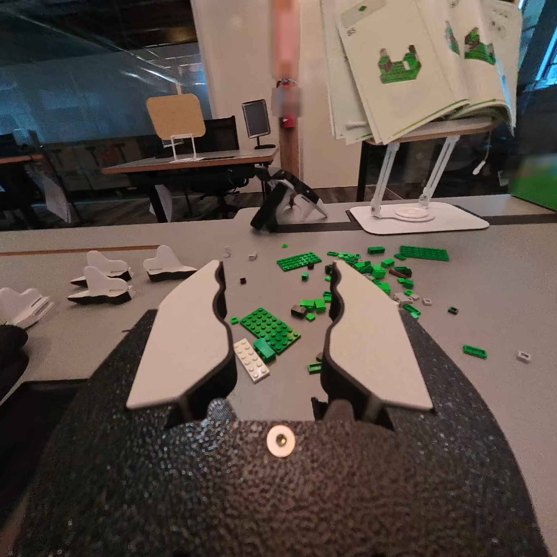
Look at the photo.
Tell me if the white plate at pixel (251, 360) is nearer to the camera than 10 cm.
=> No
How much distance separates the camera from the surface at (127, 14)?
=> ~302.0 cm
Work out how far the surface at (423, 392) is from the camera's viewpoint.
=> ~6.3 cm
